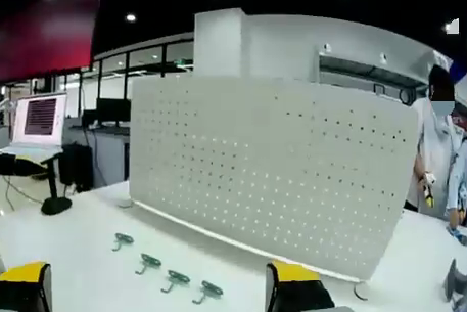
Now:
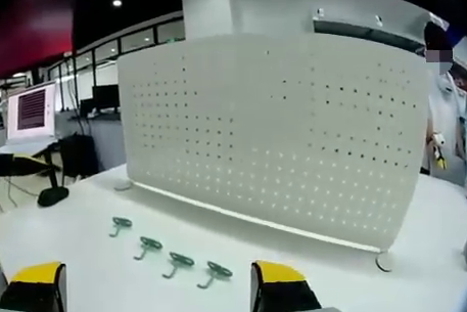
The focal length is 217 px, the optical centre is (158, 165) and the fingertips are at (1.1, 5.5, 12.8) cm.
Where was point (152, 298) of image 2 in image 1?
[149, 311]
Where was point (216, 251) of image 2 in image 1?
[210, 271]
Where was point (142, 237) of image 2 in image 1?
[143, 254]
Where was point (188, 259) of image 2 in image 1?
[185, 277]
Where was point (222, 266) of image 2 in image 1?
[214, 285]
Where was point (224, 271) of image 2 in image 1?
[216, 289]
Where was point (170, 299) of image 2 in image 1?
out of view
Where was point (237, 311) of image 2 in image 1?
out of view
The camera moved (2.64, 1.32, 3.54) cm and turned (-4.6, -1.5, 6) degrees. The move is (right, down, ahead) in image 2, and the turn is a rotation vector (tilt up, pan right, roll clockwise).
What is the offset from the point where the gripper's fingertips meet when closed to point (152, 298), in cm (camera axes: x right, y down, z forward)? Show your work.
Same point in image 1: (149, 311)
Lens distortion: too large to triangulate
Depth ≈ 26.0 cm
Right of the camera ≈ -0.8 cm
Down from the camera ≈ 18.5 cm
From the fingertips = (right, down, depth) - fingertips = (-0.8, 18.5, 26.0) - (1.1, 5.5, 12.8) = (-1.9, 13.0, 13.2) cm
Is that point where the fingertips would close? no
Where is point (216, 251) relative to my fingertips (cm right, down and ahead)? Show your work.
Same point in image 1: (210, 271)
Lens distortion: too large to triangulate
Depth ≈ 34.6 cm
Right of the camera ≈ 10.0 cm
Down from the camera ≈ 15.0 cm
From the fingertips = (right, down, depth) - fingertips = (10.0, 15.0, 34.6) - (1.1, 5.5, 12.8) = (8.9, 9.5, 21.8) cm
Is that point where the fingertips would close? no
